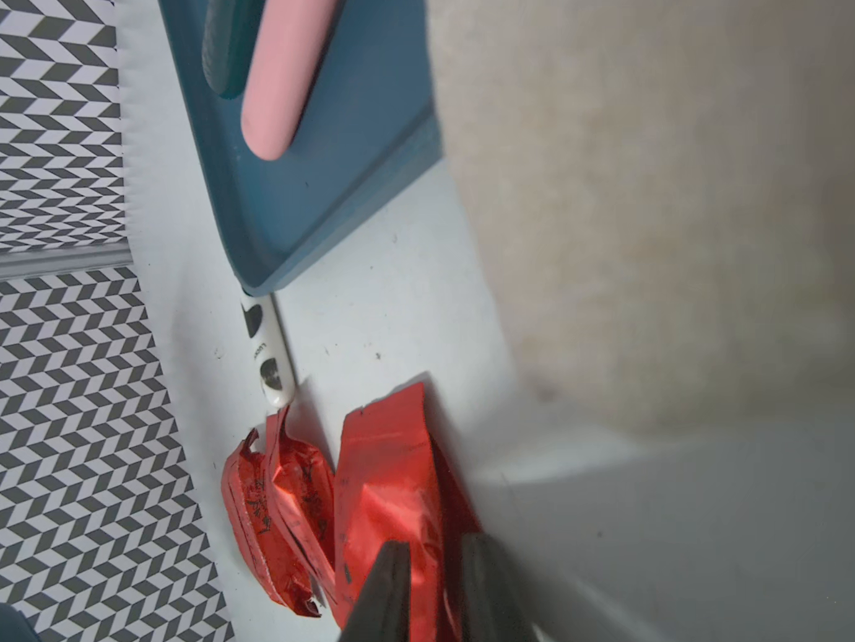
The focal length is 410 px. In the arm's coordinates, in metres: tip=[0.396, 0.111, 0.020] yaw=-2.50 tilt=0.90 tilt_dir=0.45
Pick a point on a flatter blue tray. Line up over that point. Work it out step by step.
Flatter blue tray: pixel (290, 204)
Spot straight below the gripper: (463, 522)
Offset right in the picture ≈ -0.075 m
Offset up in the picture ≈ 0.067 m
Picture right, in the arm's axes = (cos(yaw), sin(yaw)) = (cos(-2.50), sin(-2.50)) = (-0.801, -0.598)
Picture up, in the arm's axes = (-sin(yaw), cos(yaw)) = (0.598, -0.801)
Move = offset right × picture right + offset up × picture up = -0.075 × (-0.801, -0.598) + 0.067 × (0.598, -0.801) = (0.100, -0.009) m
Goal = tip + move = (0.396, 0.111) + (0.100, -0.009) = (0.496, 0.102) m
Length of the move = √(0.100² + (-0.009)²) = 0.100 m
Lined up already (within 0.02 m)? 0.100 ≥ 0.02, so no
